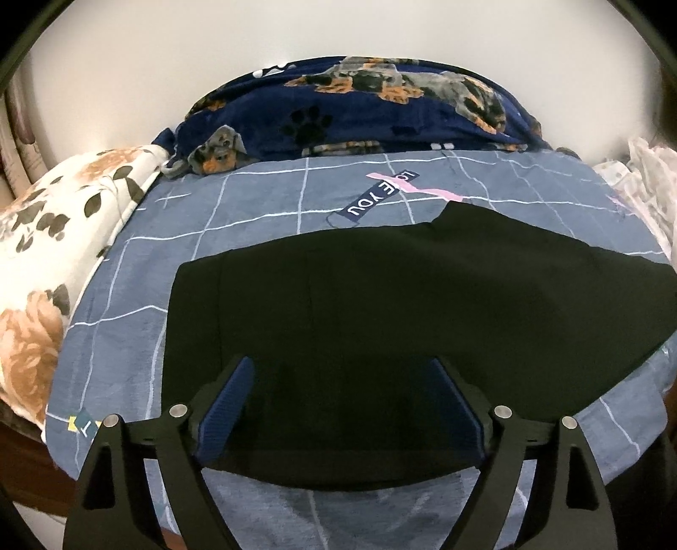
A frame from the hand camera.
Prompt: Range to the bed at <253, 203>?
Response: About 0.308 metres from the camera.

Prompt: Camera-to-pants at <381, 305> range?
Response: Around 0.171 metres.

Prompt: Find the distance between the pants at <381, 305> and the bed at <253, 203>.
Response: ~0.228 metres

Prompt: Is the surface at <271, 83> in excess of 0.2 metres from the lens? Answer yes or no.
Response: Yes

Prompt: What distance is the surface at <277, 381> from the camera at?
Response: Depth: 0.145 metres.

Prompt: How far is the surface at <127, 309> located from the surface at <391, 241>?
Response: Roughly 0.274 metres.

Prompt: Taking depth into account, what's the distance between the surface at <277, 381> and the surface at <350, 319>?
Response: Around 0.060 metres.

